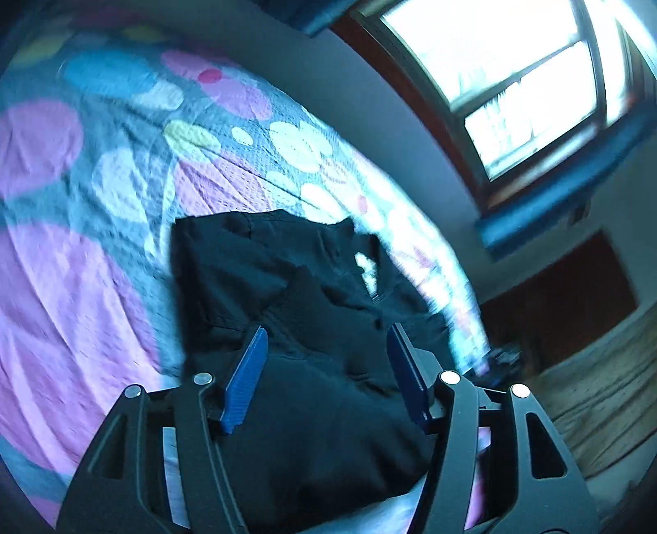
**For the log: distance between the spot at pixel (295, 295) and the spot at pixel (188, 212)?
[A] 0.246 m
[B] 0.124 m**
B

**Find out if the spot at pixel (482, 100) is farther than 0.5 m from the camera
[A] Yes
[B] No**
A

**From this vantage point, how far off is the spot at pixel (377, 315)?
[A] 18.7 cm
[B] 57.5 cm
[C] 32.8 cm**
C

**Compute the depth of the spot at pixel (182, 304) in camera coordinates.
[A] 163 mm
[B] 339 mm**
A

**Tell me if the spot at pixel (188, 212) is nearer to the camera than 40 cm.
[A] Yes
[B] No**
A

